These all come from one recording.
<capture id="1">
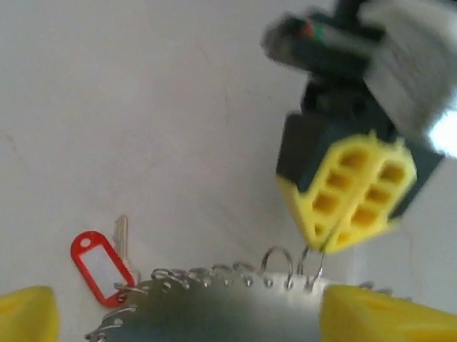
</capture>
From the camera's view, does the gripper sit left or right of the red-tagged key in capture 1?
right

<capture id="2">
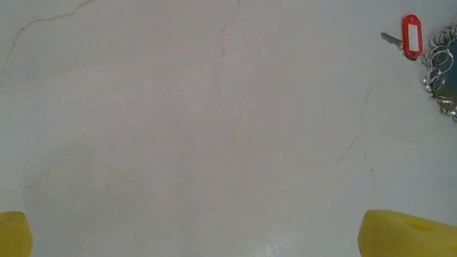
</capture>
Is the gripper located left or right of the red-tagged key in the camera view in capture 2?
left

